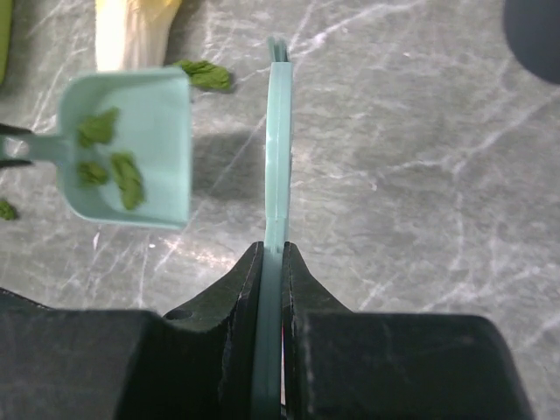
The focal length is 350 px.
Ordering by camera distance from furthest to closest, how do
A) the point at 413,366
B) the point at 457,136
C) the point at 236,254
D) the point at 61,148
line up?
the point at 236,254
the point at 457,136
the point at 61,148
the point at 413,366

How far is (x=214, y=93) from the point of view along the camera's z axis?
432 mm

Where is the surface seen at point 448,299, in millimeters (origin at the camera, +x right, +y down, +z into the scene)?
(177, 100, 374)

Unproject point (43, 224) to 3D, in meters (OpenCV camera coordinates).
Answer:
(-0.350, 0.023, 0.489)

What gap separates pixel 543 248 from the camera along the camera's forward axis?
354 millimetres

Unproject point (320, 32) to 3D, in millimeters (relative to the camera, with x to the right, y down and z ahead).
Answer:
(40, -207, 403)

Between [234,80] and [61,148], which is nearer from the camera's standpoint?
[61,148]

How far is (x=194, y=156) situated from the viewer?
438mm

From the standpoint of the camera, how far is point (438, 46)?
375 mm

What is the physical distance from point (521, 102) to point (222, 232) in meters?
0.364

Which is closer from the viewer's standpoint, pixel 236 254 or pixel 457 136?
pixel 457 136

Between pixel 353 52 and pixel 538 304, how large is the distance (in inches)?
13.32

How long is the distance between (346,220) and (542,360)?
9.80 inches

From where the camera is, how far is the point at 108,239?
1.527ft

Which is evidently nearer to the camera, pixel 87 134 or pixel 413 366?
pixel 413 366

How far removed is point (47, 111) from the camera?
0.487 m

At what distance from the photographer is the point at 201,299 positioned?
0.277ft

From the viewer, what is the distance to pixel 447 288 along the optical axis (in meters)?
0.374

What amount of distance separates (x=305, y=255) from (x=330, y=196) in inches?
2.94

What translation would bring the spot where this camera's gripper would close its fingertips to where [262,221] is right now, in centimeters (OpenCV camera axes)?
(-2.3, -0.2, 26.9)

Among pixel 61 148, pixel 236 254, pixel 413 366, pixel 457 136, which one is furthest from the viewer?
pixel 236 254

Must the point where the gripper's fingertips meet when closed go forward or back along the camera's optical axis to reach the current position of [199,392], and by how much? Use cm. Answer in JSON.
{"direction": "back", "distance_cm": 10.0}

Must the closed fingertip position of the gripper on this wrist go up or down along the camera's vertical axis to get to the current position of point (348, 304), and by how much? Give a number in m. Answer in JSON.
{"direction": "down", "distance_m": 0.092}

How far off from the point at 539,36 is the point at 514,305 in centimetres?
27.5

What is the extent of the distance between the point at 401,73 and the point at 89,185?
1.161ft

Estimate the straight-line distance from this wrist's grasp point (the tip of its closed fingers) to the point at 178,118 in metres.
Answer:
0.220

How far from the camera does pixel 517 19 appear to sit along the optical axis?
13.82 inches
